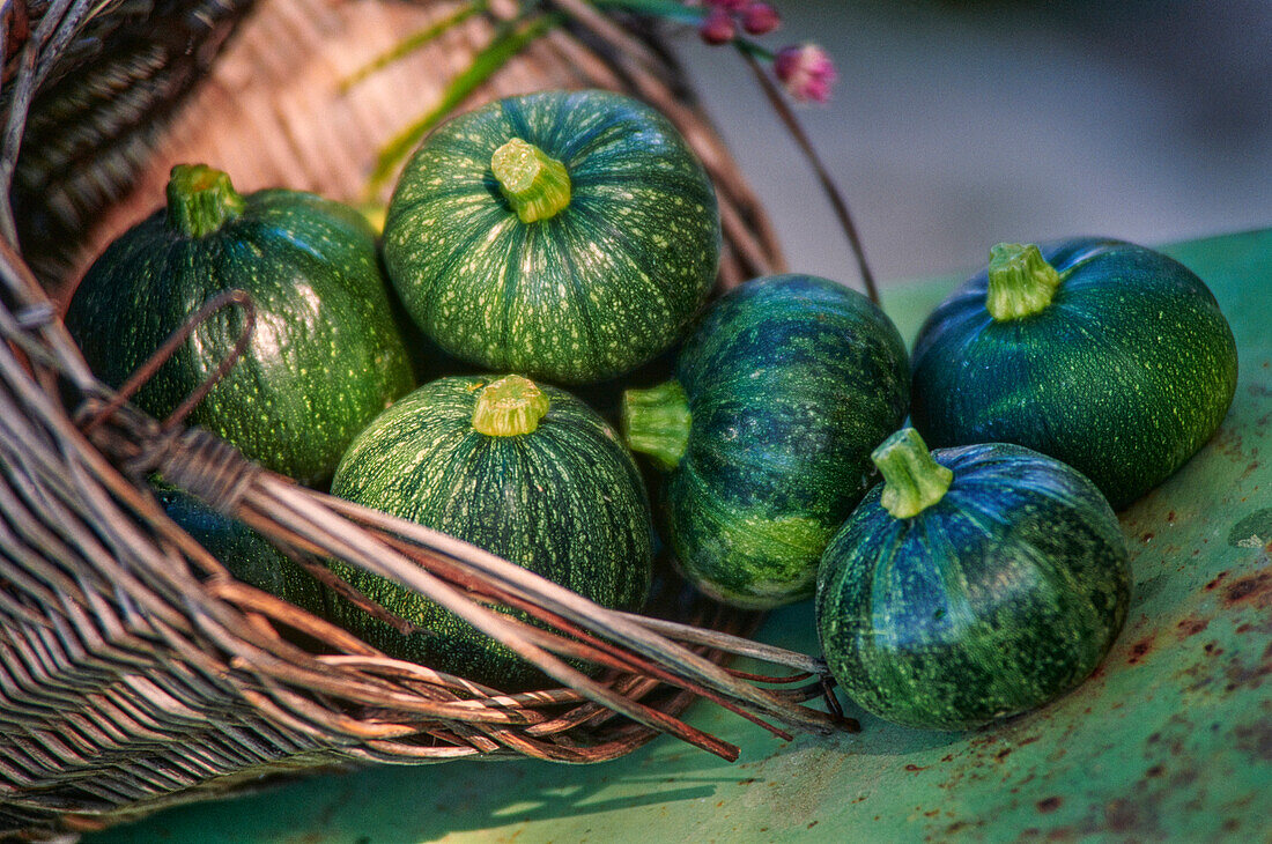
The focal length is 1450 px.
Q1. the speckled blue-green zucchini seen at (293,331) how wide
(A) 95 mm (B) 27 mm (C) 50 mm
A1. (A)

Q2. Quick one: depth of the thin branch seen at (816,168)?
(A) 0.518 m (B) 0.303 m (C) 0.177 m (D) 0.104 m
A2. (A)

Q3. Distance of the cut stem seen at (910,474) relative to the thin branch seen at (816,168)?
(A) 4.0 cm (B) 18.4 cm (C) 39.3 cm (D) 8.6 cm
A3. (B)

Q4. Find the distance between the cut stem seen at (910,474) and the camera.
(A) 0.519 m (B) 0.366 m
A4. (B)

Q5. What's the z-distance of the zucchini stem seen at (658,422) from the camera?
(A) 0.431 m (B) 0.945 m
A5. (A)

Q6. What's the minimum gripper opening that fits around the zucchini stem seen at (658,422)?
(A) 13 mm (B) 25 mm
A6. (B)

